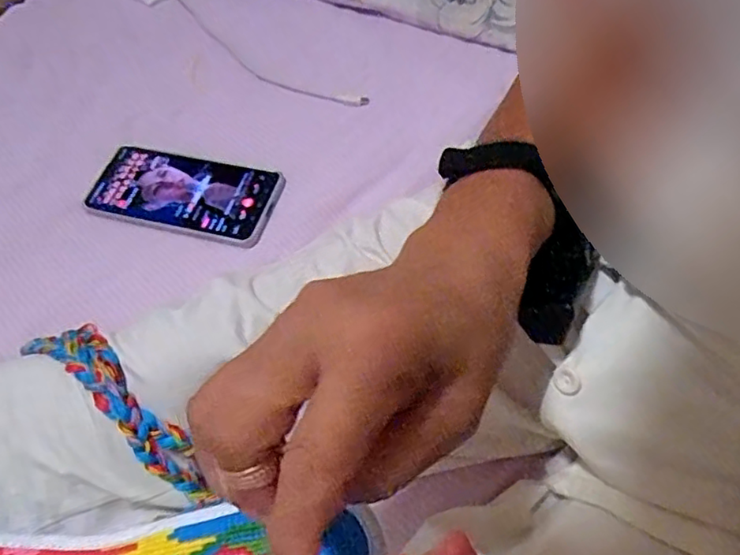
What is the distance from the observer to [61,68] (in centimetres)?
66.1

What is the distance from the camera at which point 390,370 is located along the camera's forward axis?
0.171 meters

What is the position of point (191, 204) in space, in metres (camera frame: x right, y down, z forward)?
(-0.153, -0.062, 0.511)

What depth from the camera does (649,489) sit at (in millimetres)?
298

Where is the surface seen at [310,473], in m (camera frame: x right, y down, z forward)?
(-0.016, 0.054, 0.163)

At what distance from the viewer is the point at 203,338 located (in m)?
0.343

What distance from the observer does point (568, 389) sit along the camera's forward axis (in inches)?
12.54

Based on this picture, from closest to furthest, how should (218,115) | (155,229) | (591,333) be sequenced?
(591,333) < (155,229) < (218,115)

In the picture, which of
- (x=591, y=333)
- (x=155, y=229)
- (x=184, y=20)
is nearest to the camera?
(x=591, y=333)

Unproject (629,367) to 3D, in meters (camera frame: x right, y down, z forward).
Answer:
(0.132, 0.046, 0.304)

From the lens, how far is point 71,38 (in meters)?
0.686

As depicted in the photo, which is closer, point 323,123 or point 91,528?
point 91,528

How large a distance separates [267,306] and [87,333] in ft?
0.407

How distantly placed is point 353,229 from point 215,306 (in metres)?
0.102

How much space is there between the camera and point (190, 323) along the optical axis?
0.347 m

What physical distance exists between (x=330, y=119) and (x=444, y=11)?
0.171 meters

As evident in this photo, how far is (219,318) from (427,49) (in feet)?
1.270

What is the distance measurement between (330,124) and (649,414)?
37.9 cm

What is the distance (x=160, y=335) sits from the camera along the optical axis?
1.134 ft

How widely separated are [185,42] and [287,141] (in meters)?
0.211

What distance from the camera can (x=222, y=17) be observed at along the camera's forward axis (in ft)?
2.196

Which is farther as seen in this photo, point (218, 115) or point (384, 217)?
point (218, 115)

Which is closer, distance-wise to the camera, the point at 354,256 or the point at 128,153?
the point at 354,256
